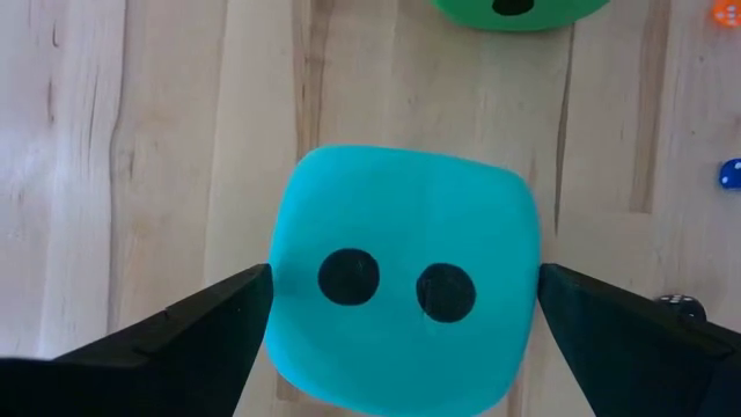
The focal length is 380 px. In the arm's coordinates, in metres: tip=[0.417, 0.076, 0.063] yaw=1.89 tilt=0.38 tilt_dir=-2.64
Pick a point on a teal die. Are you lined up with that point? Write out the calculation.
Teal die: pixel (404, 198)
Where the gripper would land: (408, 277)
Error right in the picture ≈ -0.001 m
Error up in the picture ≈ 0.022 m
Picture right, in the arm's axes = (cos(yaw), sin(yaw)) = (cos(1.89), sin(1.89)) = (-0.314, 0.949)
Picture up, in the arm's axes = (-sin(yaw), cos(yaw)) = (-0.949, -0.314)
Move = error right × picture right + error up × picture up = -0.001 × (-0.314, 0.949) + 0.022 × (-0.949, -0.314) = (-0.021, -0.008) m
New position = tip + move = (0.417, 0.076) + (-0.021, -0.008) = (0.396, 0.068) m
Distance to move = √((-0.021)² + (-0.008)²) = 0.022 m
Lined up (within 0.02 m)? 0.022 ≥ 0.02, so no
